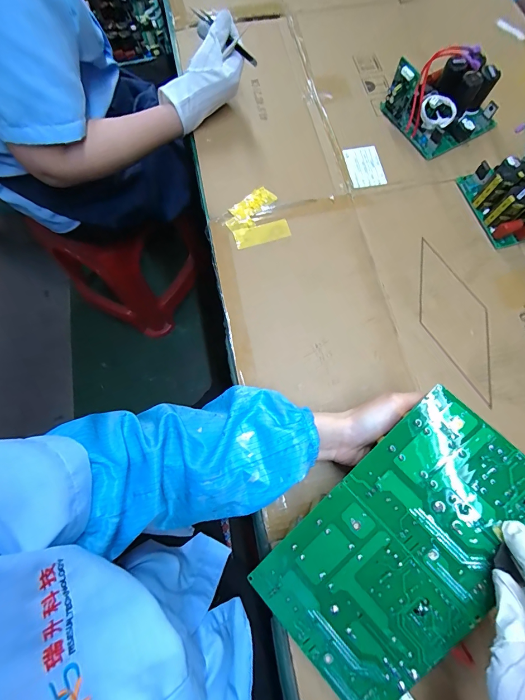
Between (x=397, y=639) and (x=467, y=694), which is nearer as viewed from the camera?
(x=397, y=639)

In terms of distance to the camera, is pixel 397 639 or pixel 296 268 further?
pixel 296 268

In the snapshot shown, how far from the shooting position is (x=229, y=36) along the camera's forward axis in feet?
1.494

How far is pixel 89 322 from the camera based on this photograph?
43.45 inches

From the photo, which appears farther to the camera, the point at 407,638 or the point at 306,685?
the point at 306,685

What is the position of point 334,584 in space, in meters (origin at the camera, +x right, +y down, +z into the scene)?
(0.061, 0.198, 0.286)

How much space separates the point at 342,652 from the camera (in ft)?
0.909

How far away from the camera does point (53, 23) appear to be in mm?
363

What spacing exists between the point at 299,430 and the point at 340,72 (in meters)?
0.591

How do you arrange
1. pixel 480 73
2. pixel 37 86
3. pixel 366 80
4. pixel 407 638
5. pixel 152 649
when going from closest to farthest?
pixel 152 649
pixel 407 638
pixel 37 86
pixel 480 73
pixel 366 80

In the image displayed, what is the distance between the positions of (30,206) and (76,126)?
254mm

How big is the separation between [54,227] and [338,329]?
581 mm

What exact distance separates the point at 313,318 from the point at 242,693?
445 mm

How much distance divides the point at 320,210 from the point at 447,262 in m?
0.185

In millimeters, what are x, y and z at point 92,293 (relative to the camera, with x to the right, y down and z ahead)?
(-541, -180, 1063)

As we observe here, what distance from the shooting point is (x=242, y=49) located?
0.457 metres

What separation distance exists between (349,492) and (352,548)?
0.146 feet

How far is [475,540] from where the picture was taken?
0.268m

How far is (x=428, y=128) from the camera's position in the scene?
47.8cm

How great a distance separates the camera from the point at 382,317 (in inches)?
16.35

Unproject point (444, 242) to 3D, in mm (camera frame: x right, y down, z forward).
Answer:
(250, -147, 451)

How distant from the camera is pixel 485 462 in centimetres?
27.4

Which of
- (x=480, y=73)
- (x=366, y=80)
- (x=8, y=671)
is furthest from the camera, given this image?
(x=366, y=80)
